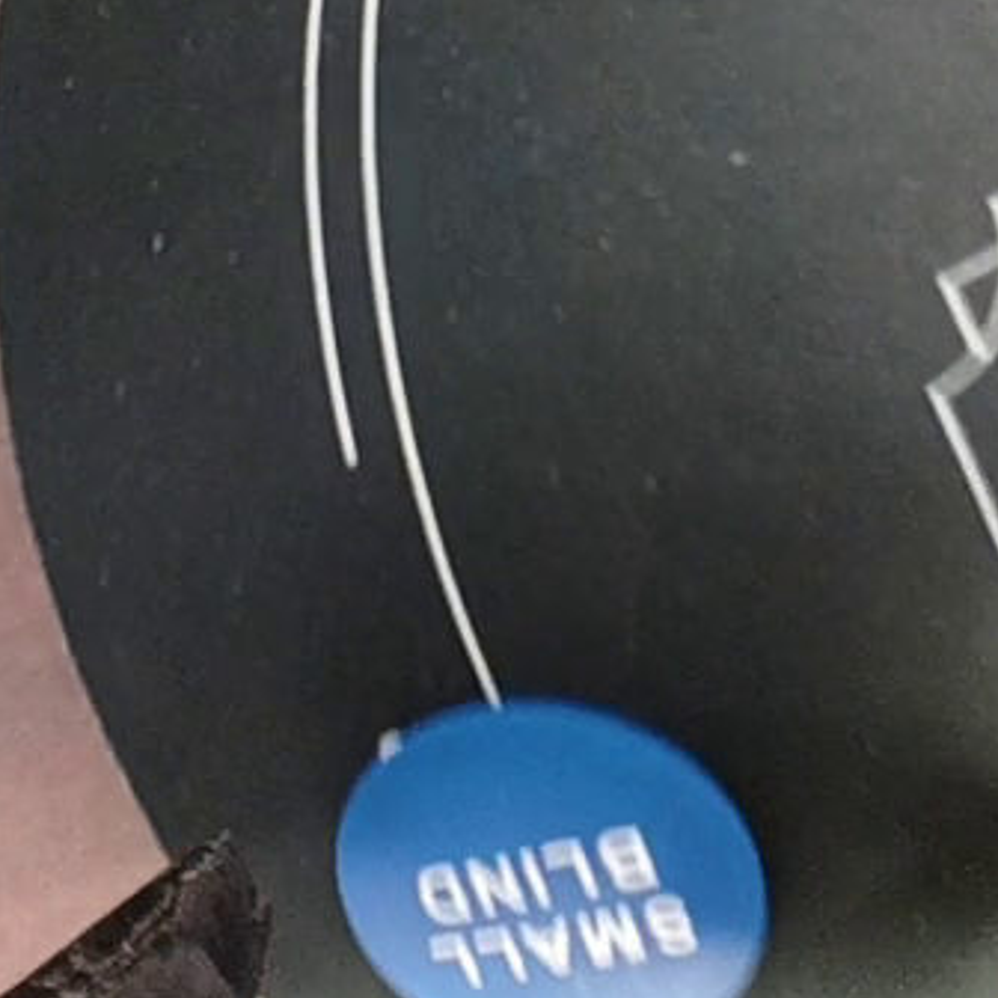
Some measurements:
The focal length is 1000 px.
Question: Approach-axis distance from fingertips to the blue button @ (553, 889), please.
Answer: 0.7 cm

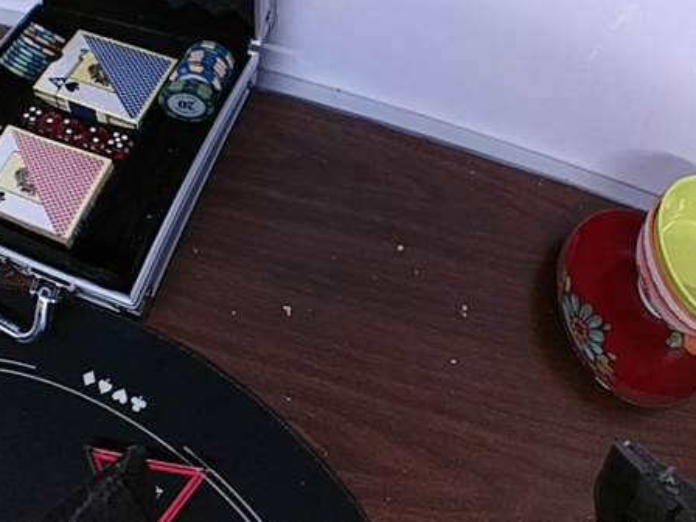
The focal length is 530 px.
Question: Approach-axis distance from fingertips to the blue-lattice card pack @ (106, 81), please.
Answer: 27.7 cm

